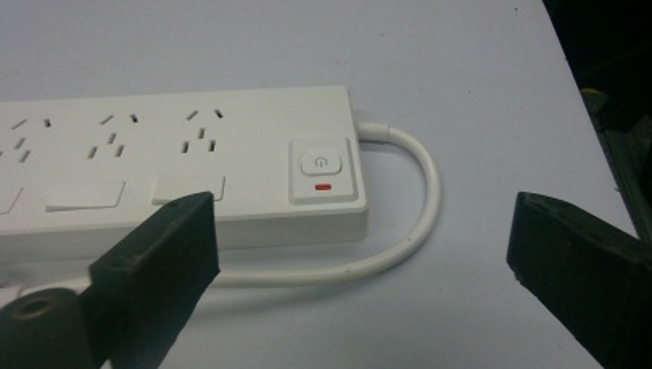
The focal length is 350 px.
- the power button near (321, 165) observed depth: 160mm
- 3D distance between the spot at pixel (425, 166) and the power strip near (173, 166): 127mm
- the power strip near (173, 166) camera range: 163mm
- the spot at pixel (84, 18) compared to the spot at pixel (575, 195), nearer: The spot at pixel (575, 195)
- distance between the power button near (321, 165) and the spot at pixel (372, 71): 122mm
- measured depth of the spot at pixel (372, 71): 252mm
